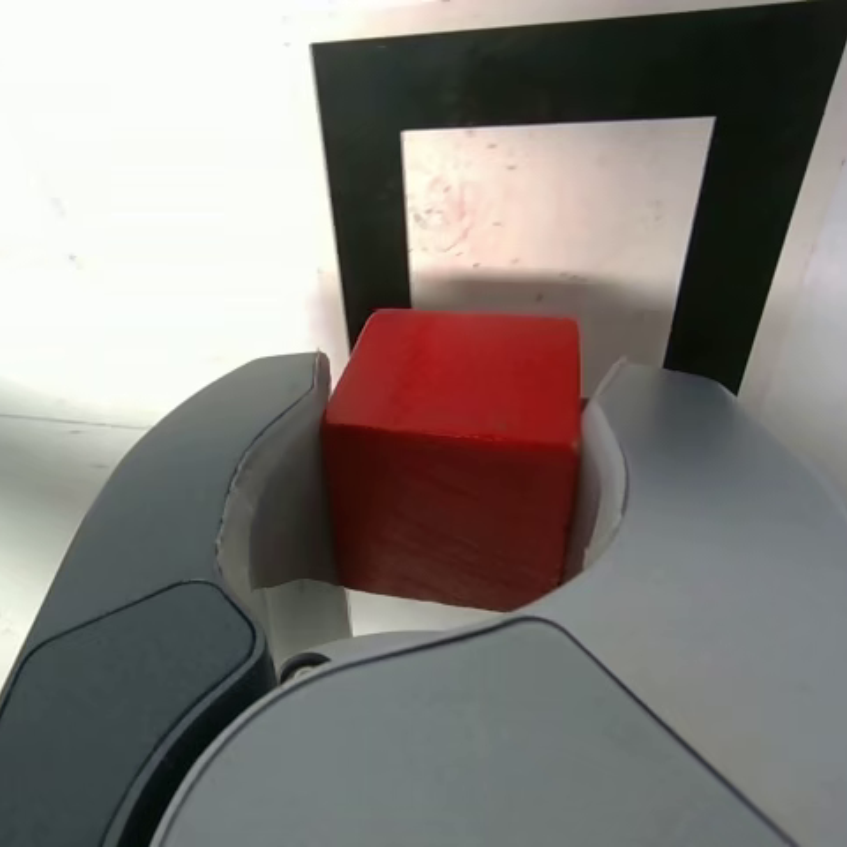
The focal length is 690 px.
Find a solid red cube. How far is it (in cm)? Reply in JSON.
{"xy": [452, 415], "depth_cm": 10.7}
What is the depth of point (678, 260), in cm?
15.1
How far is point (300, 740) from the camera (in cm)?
5.6
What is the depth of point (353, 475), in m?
0.111
